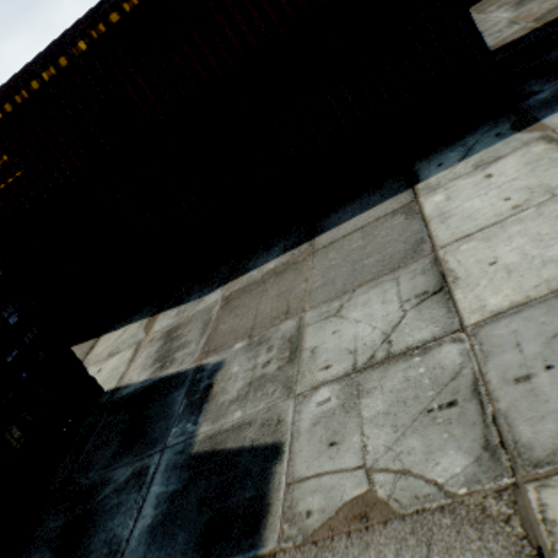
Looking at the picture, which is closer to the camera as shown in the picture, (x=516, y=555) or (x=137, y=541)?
(x=516, y=555)

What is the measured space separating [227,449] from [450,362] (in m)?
2.61

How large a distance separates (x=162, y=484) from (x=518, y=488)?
3.94 m

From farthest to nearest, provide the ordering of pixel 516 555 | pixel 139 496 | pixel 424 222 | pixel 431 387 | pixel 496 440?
pixel 424 222 > pixel 139 496 > pixel 431 387 > pixel 496 440 > pixel 516 555

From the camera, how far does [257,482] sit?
581 centimetres

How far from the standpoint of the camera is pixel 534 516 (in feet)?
13.4

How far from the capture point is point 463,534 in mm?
4227

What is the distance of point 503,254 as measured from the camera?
682cm

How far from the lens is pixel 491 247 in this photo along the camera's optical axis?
7.09 m

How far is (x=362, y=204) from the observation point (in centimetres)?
1081

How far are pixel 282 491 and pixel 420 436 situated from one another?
4.50 feet

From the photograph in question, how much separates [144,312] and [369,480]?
29.2 ft

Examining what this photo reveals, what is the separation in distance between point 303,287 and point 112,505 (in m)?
4.18

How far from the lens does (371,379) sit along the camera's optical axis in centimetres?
620

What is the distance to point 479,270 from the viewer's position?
6.82 metres

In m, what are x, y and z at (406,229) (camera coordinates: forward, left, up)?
(8.81, -1.84, 0.79)

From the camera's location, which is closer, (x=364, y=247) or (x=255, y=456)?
(x=255, y=456)

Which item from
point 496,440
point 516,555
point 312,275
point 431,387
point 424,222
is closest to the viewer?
point 516,555

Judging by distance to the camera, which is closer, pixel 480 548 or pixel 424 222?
pixel 480 548

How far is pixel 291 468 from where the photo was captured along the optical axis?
5.72m

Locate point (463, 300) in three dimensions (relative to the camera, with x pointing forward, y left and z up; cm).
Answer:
(650, -193, -19)

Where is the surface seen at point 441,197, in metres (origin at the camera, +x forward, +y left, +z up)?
(9.07, -2.43, 1.30)

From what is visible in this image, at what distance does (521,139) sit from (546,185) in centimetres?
195
